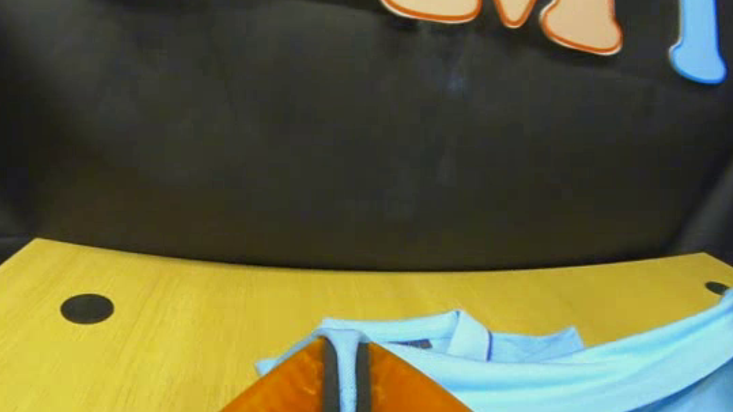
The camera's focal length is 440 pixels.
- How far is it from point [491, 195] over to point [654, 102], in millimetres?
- 288 millimetres.
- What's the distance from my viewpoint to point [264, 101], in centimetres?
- 40 centimetres.
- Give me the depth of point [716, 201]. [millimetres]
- 586 millimetres.
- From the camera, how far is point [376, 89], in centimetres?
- 41 centimetres.
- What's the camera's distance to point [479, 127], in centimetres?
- 45 centimetres.
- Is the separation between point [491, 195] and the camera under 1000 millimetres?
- Yes.
